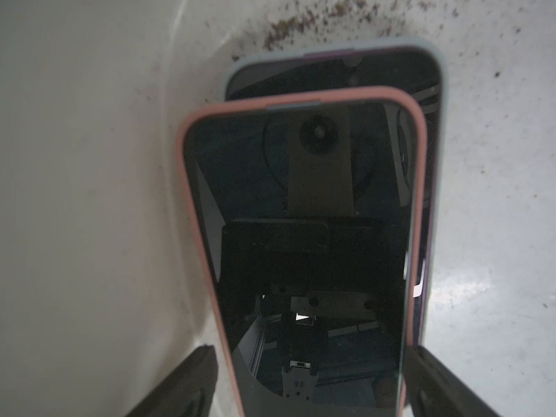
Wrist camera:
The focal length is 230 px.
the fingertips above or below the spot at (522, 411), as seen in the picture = above
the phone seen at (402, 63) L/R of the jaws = right
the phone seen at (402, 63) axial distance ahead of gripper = 0.024m
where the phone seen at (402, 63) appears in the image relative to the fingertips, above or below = above
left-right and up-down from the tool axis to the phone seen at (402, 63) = right 0.032m, up 0.096m
